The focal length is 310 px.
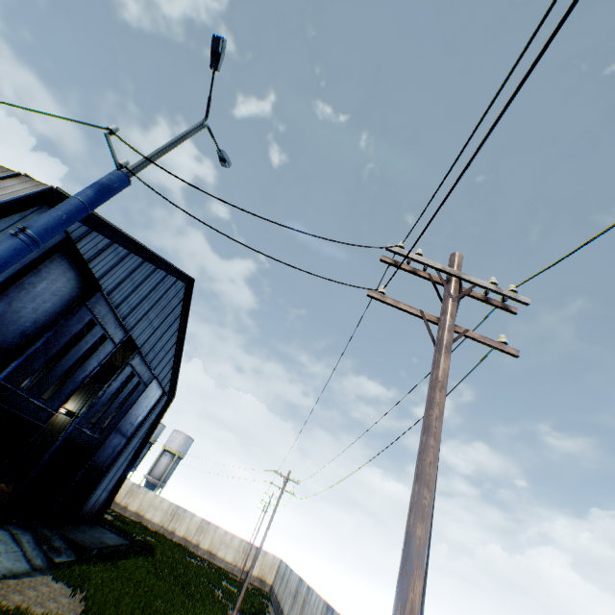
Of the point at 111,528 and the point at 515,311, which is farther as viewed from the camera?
the point at 111,528

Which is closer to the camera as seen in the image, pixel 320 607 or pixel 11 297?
pixel 11 297

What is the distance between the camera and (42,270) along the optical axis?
42.8 ft

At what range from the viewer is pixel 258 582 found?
39.5 metres

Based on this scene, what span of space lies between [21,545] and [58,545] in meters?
3.08

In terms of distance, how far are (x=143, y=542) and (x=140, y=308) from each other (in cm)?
2652

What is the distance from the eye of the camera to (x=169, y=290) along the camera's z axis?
22062 mm

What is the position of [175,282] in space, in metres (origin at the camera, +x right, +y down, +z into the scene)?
(-9.59, -1.85, 22.33)

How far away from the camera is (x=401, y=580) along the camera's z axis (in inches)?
105

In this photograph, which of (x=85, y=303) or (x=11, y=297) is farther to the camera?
(x=85, y=303)

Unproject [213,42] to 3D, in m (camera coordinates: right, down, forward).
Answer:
(-1.43, -4.05, 4.71)

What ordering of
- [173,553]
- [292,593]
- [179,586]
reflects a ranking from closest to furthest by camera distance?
1. [179,586]
2. [292,593]
3. [173,553]

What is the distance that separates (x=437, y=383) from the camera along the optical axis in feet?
12.4

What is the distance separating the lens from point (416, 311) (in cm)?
465

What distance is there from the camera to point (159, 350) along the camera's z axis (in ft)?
79.0

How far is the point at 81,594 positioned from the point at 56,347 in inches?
458

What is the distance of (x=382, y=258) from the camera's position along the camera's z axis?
521cm

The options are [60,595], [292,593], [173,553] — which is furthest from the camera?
[173,553]

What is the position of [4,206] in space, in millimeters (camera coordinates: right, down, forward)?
(-10206, -3413, 10352)

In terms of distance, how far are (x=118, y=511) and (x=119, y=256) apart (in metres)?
44.0

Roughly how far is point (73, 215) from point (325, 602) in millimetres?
23025

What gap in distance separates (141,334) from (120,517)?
98.1 ft

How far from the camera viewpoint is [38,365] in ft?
46.0
